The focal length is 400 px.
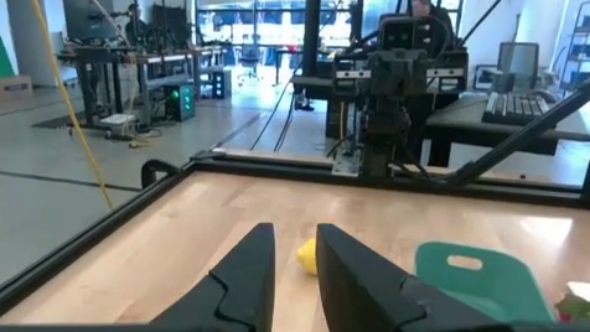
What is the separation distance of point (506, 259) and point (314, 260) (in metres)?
0.196

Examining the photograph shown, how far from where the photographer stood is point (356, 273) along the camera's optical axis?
0.078 m

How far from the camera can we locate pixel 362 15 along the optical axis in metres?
1.097

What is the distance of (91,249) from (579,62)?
5.687 meters

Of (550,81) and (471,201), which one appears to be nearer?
(471,201)

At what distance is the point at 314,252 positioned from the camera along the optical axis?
465 millimetres

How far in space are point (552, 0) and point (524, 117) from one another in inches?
192.24

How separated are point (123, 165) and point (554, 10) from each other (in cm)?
500.7

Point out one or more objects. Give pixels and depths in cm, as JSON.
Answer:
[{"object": "teal tupperware", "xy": [477, 281], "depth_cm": 43.2}]

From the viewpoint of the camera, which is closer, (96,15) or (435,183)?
(435,183)

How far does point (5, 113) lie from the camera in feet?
15.572

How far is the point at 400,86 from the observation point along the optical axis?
0.559 metres

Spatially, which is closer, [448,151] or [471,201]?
[471,201]

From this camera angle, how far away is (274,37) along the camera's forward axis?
16.841 ft

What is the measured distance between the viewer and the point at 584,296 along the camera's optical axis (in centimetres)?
45.1

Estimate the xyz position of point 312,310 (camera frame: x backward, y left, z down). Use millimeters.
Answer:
(-414, -18, 149)

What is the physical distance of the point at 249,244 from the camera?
0.091m

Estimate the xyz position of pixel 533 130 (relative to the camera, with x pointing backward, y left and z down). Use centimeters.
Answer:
(-69.8, -39.3, -5.8)
